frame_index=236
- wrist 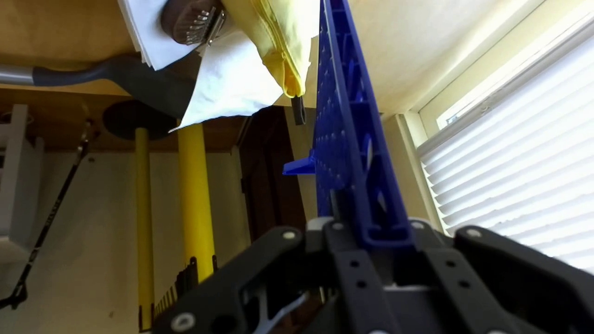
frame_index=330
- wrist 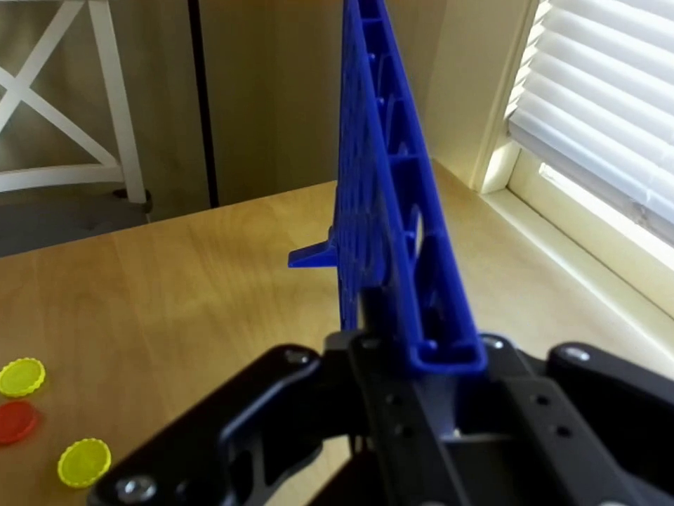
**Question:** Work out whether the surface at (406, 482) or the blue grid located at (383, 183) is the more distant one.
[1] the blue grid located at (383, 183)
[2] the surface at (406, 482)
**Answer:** 1

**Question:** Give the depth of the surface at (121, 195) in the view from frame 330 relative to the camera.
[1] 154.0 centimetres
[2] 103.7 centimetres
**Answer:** 2

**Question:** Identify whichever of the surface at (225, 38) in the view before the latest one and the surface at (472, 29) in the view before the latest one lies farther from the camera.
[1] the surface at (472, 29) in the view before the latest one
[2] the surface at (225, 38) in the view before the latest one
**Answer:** 1

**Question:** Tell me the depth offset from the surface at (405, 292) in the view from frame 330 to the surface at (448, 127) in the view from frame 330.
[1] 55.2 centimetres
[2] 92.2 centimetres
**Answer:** 1

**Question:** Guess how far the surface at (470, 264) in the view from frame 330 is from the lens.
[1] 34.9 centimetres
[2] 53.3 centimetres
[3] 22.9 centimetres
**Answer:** 2

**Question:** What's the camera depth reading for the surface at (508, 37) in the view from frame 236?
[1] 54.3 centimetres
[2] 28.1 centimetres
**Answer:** 1

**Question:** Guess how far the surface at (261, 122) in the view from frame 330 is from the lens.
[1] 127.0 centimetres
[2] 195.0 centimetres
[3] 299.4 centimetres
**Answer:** 1

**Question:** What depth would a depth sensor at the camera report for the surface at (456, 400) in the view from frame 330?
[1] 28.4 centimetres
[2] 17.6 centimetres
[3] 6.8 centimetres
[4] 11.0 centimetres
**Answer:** 4

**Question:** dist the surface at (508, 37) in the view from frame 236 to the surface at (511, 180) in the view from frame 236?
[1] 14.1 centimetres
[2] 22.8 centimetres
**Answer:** 2

